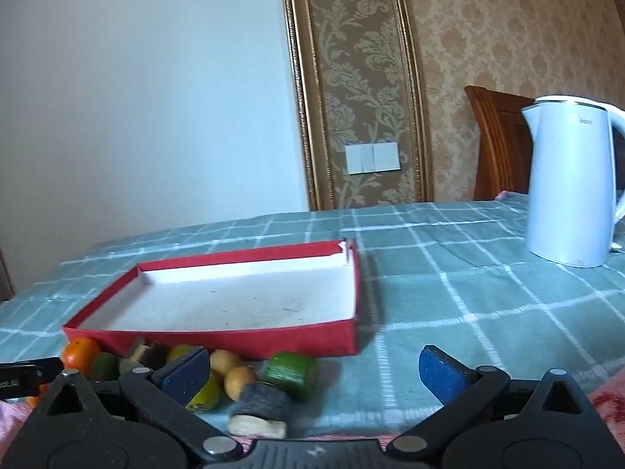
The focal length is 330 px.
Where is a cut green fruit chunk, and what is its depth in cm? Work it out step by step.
Position in the image: (288, 371)
Edge pixels: (269, 361), (313, 384)
Size in the image = √((313 − 269)² + (384 − 361)²) = 50 px
Actual size ≈ 3.4 cm
Distance = focal length × actual size / size in the image = 330 × 3.4 / 50 = 22.4 cm
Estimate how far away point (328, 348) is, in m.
0.252
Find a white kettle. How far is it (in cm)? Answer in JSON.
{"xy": [574, 211], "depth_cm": 32.0}
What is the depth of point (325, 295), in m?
0.352
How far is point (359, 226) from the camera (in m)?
0.583
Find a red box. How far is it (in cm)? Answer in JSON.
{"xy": [259, 303], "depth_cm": 35.4}
